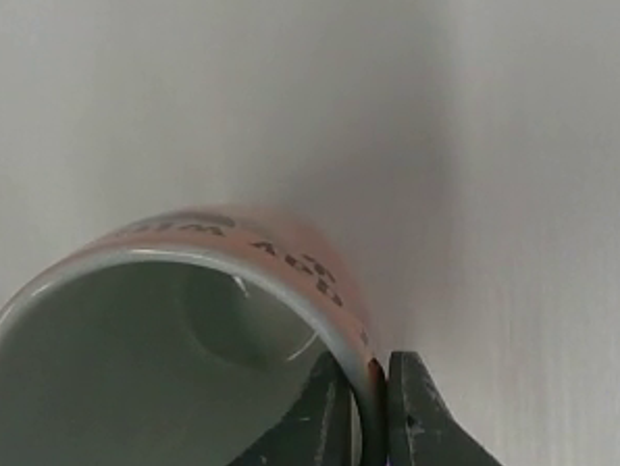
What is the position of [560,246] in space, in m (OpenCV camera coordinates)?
(0.068, 0.004, 0.215)

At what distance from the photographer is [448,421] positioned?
4.15 inches

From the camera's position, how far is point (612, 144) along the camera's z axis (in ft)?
0.69

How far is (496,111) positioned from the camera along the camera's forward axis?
218mm

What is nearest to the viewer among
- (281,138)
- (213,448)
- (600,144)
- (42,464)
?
(42,464)

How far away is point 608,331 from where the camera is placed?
0.21 meters

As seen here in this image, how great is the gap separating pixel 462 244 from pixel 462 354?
31 millimetres

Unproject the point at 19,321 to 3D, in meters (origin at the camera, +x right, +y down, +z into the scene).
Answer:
(-0.046, 0.014, 0.133)

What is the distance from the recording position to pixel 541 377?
219 millimetres

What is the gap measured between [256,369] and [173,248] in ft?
0.30

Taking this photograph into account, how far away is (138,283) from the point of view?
0.18 meters

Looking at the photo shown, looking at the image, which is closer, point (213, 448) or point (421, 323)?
point (213, 448)

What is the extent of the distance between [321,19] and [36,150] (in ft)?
0.31

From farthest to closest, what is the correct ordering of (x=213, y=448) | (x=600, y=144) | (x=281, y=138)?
(x=281, y=138) > (x=600, y=144) > (x=213, y=448)

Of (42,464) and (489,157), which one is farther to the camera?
(489,157)

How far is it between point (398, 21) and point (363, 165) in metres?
0.04

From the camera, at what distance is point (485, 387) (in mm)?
223

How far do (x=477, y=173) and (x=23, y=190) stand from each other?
13.7 centimetres

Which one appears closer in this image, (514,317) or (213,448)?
(213,448)

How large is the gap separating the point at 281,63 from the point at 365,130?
1.20 inches

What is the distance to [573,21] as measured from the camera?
21.1 centimetres

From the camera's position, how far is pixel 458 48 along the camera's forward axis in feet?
0.72

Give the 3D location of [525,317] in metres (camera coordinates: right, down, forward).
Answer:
(0.059, 0.023, 0.219)
